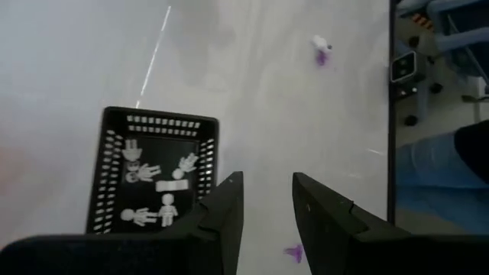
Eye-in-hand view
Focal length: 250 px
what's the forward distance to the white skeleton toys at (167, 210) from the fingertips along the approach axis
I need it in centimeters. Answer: 12.9 cm
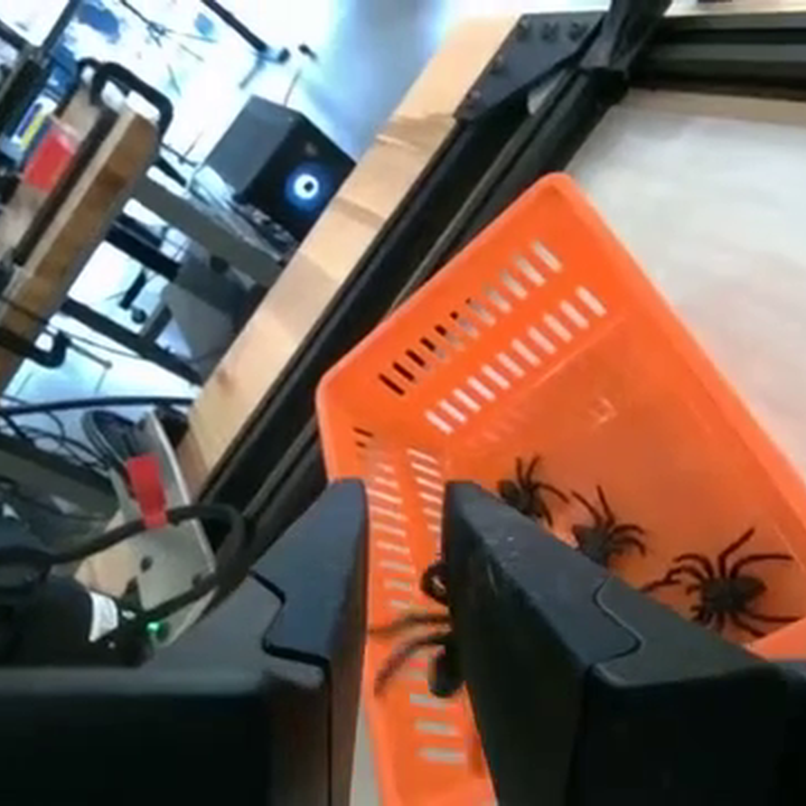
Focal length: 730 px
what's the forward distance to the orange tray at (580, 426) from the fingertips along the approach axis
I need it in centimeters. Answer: 12.6 cm
